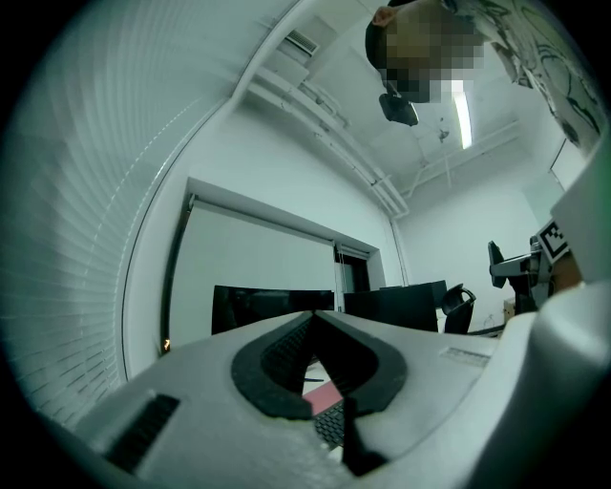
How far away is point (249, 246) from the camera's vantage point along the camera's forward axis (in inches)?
35.97

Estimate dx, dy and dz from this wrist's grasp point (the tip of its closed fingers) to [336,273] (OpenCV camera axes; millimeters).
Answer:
(375, 365, 1765)

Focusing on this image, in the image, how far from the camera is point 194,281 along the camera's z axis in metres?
0.638

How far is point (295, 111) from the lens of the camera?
43.33 inches

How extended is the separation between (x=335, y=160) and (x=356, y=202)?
2.429 feet

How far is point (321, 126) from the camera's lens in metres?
1.370

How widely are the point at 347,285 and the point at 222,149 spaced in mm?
2071

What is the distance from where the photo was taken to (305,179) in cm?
132.1

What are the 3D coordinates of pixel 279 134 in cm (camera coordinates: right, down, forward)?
(-30.4, -115.8, 131.9)

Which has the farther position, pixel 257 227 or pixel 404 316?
pixel 257 227

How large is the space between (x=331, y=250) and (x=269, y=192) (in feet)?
2.721

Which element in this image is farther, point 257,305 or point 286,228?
point 286,228

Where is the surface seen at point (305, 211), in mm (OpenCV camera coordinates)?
(-14, -251, 1158)

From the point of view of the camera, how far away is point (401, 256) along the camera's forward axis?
8.364ft

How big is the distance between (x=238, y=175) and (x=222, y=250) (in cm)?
49.9

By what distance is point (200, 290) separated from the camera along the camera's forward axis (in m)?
0.646

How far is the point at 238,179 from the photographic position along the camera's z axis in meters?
0.838

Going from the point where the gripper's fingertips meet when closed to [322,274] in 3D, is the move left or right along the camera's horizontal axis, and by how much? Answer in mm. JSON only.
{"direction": "right", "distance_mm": 121}

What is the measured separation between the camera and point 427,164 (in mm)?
2290

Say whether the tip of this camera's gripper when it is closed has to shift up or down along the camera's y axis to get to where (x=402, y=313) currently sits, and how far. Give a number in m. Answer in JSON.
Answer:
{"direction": "down", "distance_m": 0.331}

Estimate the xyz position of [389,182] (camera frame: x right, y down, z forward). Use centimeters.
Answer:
(129.0, -94.5, 202.4)

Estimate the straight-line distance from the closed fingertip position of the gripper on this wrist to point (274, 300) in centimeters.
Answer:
52.1

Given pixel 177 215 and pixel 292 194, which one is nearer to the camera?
pixel 177 215

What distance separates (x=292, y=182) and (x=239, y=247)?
69.7cm

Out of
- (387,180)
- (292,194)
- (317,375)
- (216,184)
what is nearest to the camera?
(317,375)

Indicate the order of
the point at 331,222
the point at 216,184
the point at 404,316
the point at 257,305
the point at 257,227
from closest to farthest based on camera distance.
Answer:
1. the point at 257,305
2. the point at 404,316
3. the point at 216,184
4. the point at 257,227
5. the point at 331,222

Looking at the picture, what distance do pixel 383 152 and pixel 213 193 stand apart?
2.753 meters
